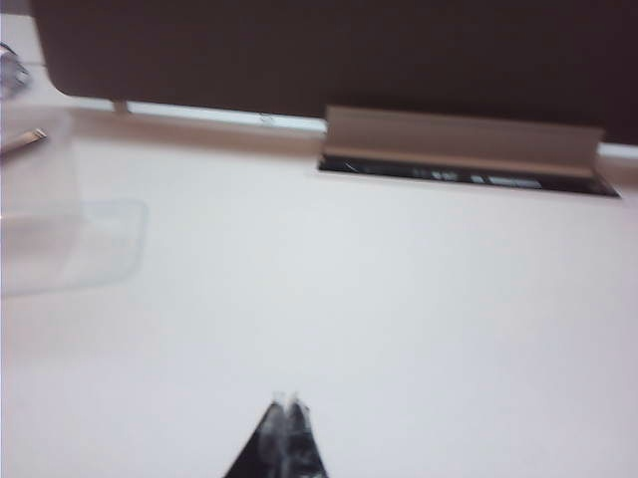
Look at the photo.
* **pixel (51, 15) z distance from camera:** 608 mm
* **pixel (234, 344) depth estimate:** 318 mm
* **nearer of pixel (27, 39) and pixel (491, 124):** Pixel (491, 124)
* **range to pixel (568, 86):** 591 mm
